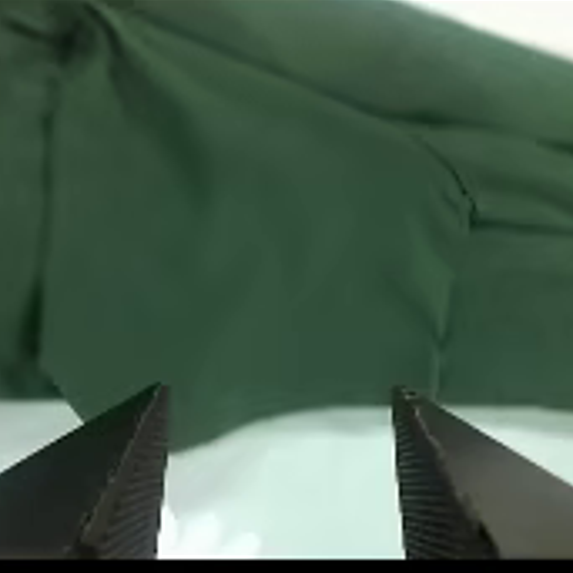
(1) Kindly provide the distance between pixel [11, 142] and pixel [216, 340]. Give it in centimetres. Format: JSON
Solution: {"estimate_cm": 10.8}
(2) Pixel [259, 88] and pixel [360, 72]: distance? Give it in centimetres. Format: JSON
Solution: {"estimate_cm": 5.1}
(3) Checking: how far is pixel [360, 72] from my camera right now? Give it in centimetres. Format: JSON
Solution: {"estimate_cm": 36.0}
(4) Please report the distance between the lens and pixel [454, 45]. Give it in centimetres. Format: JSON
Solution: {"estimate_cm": 38.0}
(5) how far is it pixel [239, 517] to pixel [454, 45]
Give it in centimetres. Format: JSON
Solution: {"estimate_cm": 23.7}
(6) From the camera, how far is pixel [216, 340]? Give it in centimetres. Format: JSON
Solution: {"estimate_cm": 32.8}
